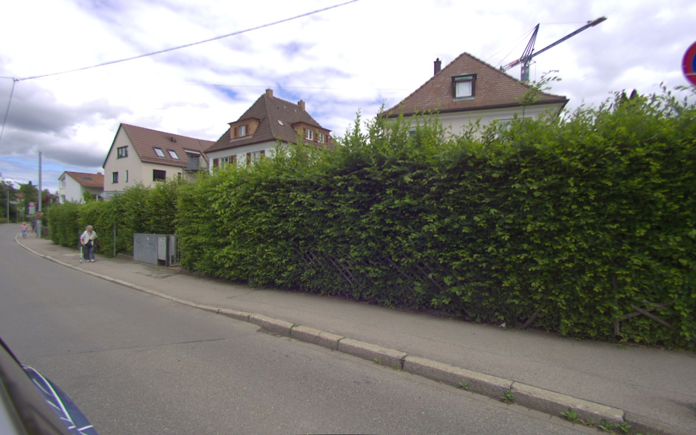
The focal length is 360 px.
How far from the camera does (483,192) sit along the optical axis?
17.0 ft

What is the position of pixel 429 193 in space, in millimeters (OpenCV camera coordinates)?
(1373, -353, 5733)

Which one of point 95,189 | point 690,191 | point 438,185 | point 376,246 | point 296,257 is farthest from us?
point 95,189

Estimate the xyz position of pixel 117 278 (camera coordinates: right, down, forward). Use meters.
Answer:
(-6.86, 1.85, 11.05)

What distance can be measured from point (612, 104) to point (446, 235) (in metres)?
2.72

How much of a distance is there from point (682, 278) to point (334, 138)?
5588 millimetres

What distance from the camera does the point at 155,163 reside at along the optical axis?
138ft

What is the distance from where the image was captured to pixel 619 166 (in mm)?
4219

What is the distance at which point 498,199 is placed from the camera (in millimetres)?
5043

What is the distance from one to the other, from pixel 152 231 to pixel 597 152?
48.0 feet

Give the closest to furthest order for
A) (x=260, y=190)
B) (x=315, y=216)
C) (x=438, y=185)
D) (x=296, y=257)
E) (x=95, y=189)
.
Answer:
(x=438, y=185), (x=315, y=216), (x=296, y=257), (x=260, y=190), (x=95, y=189)

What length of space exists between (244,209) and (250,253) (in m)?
1.16

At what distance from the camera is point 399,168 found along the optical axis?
5.82m

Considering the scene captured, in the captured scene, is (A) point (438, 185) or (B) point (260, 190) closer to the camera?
(A) point (438, 185)

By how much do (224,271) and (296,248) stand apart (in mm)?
3093

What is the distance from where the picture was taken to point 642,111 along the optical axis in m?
4.39

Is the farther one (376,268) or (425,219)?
(376,268)

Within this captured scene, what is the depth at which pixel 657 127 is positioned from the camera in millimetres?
4073

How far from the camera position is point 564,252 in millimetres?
4586

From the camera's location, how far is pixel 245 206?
9119 millimetres

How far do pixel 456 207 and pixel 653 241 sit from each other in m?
2.25

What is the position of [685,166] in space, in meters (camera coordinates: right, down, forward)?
(3.75, -0.53, 3.96)

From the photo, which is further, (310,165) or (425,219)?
(310,165)
